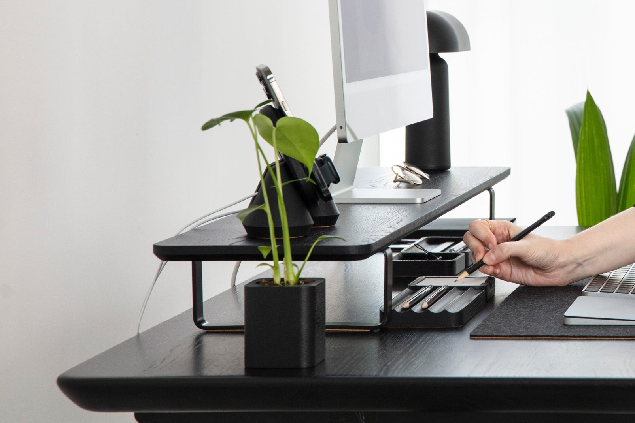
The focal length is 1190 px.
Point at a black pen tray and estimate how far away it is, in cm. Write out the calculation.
Location: (443, 307)
Endpoints: (388, 317), (494, 290)
Apparent size = sqrt((494 - 388)^2 + (317 - 290)^2) = 109 px
Physical size ≈ 15.8 cm
Depth = focal length * physical size / apparent size = 1190 * 15.8 / 109 = 172.5 cm
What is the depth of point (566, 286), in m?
1.89
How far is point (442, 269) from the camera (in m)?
1.94
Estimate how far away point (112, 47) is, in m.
1.96
